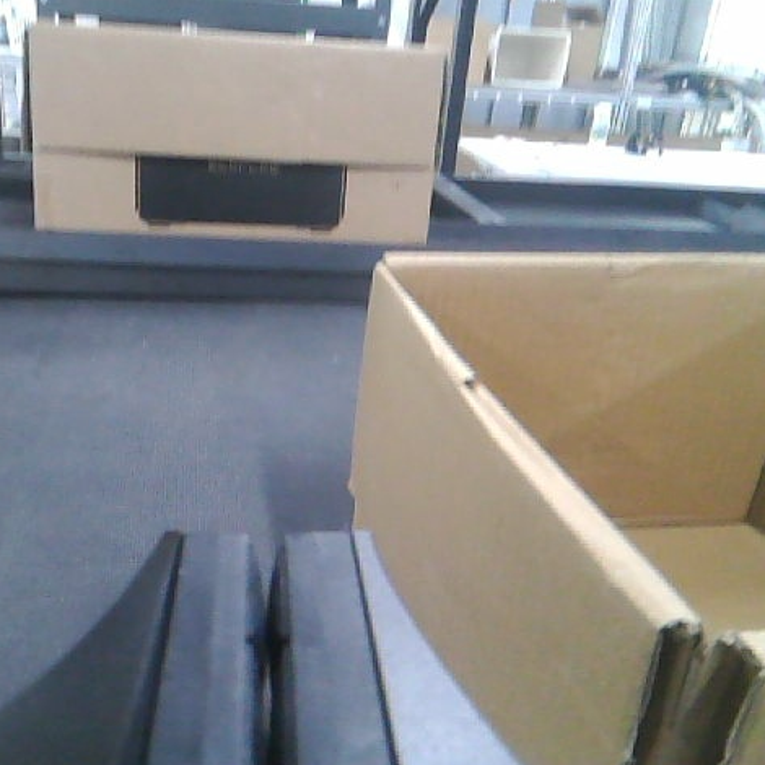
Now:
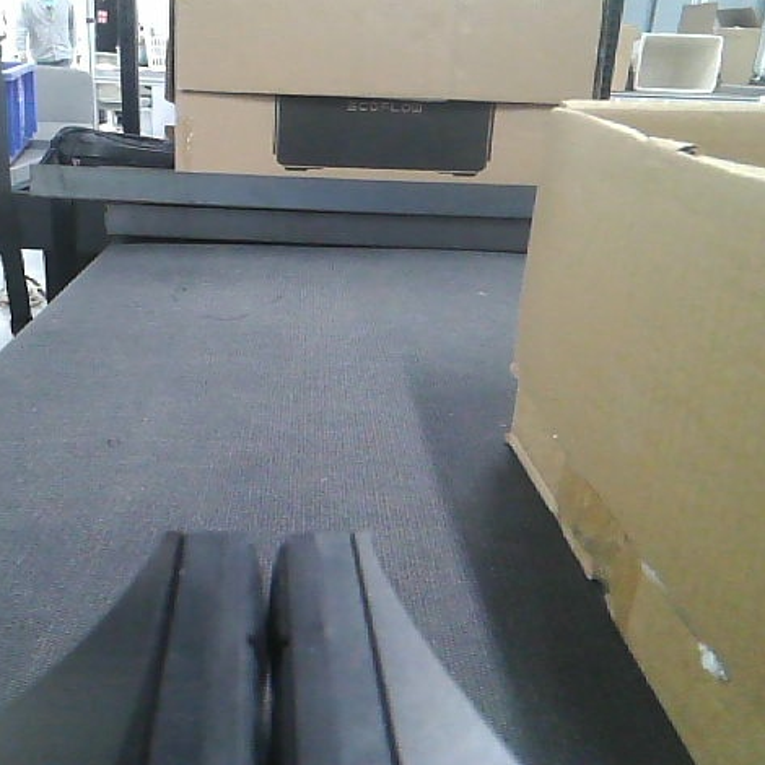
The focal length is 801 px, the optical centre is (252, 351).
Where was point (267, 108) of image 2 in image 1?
[127, 166]
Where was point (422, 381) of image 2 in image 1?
[275, 475]
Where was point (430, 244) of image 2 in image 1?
[290, 297]
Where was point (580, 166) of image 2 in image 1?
[399, 345]
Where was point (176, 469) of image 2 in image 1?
[35, 606]
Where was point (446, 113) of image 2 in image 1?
[302, 172]
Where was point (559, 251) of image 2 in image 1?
[385, 407]
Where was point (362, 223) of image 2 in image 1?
[224, 277]
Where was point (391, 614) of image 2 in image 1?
on the gripper
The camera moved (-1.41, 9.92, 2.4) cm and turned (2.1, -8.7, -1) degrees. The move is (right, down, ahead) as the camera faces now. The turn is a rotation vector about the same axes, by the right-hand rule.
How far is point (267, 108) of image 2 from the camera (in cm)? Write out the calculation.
In image 1: (127, 166)
Lens distortion: small
With the camera's turn undone = (127, 166) rotated by (-2.1, 8.7, 1) degrees = (253, 198)
Disparity in y = 198 − 108 = 90 px
Pixels from centre = 198 − 351 = -153 px
Depth = (focal length × move down − pixels from centre × move ahead) / disparity = (801 × 9.92 − (-153) × 2.4) / 90 = (7945.92 − (-367.2)) / 90 = 8313.12 / 90 = 92.4 cm
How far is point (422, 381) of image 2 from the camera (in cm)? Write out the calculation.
In image 1: (275, 475)
Lens distortion: small
With the camera's turn undone = (275, 475) rotated by (-2.1, 8.7, 1) degrees = (396, 509)
Disparity in y = 509 − 381 = 128 px
Pixels from centre = 509 − 351 = 158 px
Depth = (focal length × move down − pixels from centre × move ahead) / disparity = (801 × 9.92 − 158 × 2.4) / 128 = (7945.92 − 379.2) / 128 = 7566.72 / 128 = 59.1 cm
